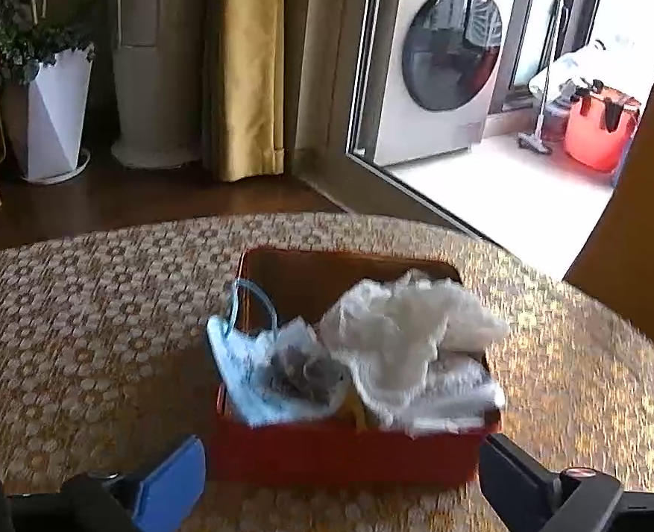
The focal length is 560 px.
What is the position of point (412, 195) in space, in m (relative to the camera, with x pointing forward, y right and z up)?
(1.431, 0.218, 0.184)

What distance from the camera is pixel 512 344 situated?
481 millimetres

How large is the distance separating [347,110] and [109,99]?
2.591 ft

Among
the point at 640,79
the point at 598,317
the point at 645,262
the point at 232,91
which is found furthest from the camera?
the point at 640,79

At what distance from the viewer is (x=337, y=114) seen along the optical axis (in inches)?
61.77

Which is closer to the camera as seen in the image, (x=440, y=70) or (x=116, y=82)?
(x=116, y=82)

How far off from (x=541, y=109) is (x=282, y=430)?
227.4 cm

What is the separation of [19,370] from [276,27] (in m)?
1.238

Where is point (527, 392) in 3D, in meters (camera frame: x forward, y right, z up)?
(0.433, 0.166, -0.103)

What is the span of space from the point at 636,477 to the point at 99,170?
5.386 feet

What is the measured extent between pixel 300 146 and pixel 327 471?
139.2 centimetres

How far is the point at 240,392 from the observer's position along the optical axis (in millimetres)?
329

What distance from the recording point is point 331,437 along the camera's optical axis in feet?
1.031

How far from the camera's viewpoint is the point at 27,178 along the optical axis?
150.5 centimetres

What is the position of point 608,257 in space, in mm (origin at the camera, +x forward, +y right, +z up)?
(766, 421, 19)

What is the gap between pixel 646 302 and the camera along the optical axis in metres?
0.713

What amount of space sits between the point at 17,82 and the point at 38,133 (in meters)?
0.174

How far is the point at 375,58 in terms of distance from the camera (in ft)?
5.123

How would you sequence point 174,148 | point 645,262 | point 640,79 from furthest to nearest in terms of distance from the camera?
point 640,79, point 174,148, point 645,262

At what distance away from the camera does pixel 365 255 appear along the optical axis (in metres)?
0.461

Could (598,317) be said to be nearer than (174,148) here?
Yes

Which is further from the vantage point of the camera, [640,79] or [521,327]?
[640,79]

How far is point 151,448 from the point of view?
0.359 meters
